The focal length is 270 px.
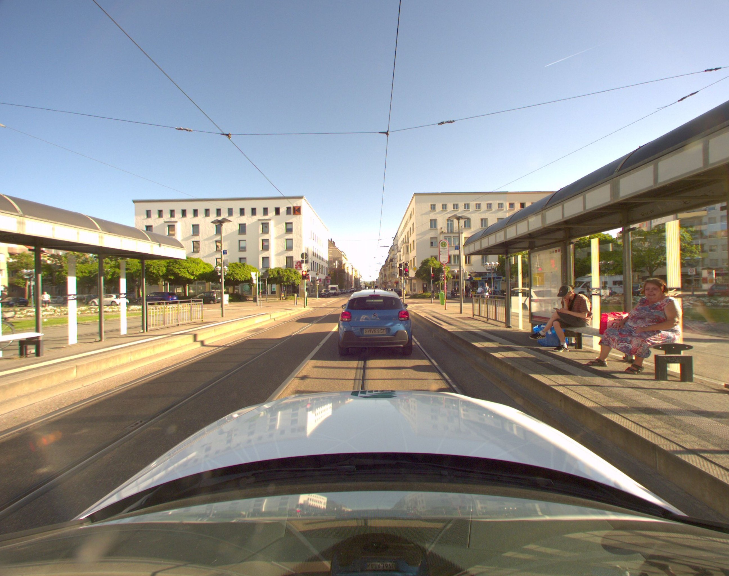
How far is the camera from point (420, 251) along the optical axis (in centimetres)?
4824

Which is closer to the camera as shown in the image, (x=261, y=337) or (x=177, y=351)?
(x=177, y=351)

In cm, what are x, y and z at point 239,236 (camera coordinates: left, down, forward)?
(2310, -883, 4852)

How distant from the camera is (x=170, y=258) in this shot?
8.47 meters

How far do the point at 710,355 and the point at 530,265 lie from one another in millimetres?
3496

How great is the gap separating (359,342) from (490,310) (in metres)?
5.97

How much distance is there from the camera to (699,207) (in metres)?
3.51

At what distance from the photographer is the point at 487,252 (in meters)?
8.44

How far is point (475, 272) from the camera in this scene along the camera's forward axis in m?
39.6

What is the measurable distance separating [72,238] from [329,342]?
575cm

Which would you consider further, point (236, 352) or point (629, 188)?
point (236, 352)

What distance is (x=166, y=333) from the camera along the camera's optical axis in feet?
26.3

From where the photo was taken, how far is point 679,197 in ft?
10.5

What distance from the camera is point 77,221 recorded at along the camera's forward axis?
543 centimetres

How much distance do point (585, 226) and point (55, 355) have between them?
1075cm

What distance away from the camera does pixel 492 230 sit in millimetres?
6388

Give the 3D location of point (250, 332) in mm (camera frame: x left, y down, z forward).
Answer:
(4400, 1673, 10081)

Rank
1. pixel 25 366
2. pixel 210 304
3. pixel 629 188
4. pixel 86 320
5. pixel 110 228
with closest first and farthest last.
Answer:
pixel 629 188
pixel 25 366
pixel 110 228
pixel 86 320
pixel 210 304

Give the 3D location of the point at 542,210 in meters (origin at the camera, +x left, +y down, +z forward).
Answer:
(-2.84, -1.23, 4.50)

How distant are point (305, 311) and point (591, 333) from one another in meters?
16.8

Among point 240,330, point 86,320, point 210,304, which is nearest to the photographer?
point 240,330

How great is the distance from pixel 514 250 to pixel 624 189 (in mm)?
5233

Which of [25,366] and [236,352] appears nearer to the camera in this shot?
[25,366]
